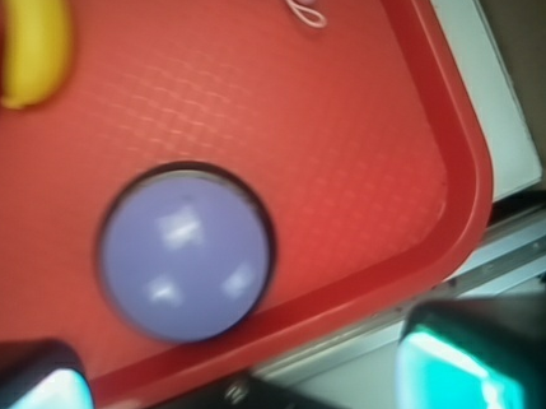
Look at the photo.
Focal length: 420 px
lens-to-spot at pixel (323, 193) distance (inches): 8.7
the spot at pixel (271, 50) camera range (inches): 8.6
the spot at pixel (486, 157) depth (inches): 8.4
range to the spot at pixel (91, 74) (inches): 8.1
